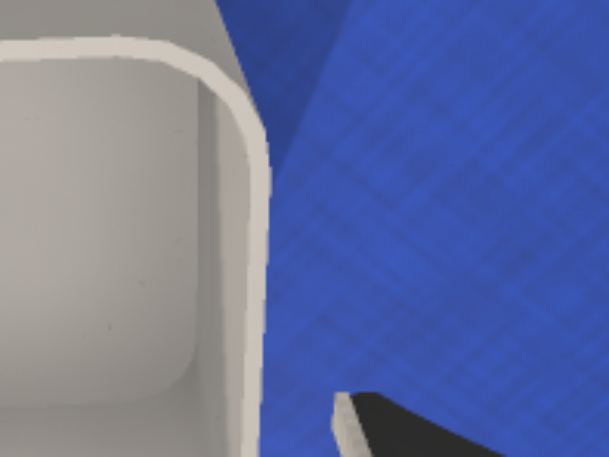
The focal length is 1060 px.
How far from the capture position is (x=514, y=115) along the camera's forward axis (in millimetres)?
244

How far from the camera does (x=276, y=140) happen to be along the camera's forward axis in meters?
0.24

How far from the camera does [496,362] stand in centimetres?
27.5

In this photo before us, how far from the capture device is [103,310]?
0.24 metres

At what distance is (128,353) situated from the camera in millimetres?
252

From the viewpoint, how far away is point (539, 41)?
0.24m

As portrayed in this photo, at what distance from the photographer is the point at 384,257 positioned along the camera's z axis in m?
0.26

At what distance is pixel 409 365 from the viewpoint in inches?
10.68
